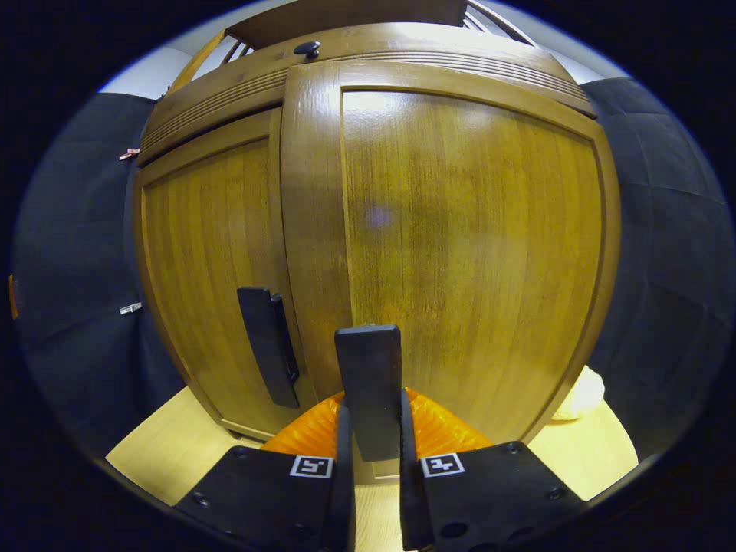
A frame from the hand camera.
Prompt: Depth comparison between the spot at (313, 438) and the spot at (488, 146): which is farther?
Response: the spot at (488, 146)

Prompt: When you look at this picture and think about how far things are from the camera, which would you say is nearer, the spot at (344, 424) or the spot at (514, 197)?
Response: the spot at (344, 424)

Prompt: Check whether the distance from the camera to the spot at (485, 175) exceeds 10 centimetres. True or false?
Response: true

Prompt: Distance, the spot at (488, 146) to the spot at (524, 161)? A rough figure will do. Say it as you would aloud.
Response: three centimetres

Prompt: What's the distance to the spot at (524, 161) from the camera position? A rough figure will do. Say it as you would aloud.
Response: twelve centimetres

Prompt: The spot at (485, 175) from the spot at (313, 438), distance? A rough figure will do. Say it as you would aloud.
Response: nineteen centimetres

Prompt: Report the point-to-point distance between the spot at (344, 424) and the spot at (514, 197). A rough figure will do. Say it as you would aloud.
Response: eighteen centimetres

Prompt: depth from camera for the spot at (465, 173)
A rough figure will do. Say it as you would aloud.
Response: thirteen centimetres

